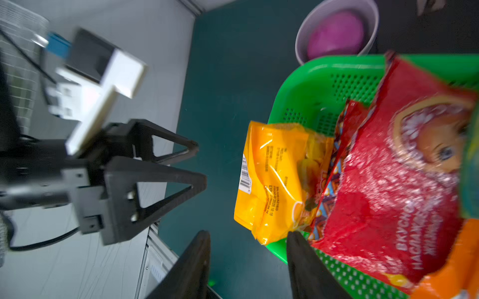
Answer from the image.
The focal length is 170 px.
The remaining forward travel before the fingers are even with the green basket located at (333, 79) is 7.5 in.
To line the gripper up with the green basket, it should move 4.9 in to the right and 2.4 in up.
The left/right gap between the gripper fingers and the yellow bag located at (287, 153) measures 1.9 in to the right.
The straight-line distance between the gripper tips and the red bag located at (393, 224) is 6.8 in.
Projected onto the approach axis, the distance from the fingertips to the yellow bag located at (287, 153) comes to 4.0 in.
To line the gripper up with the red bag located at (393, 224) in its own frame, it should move 6.0 in to the right and 2.2 in down.
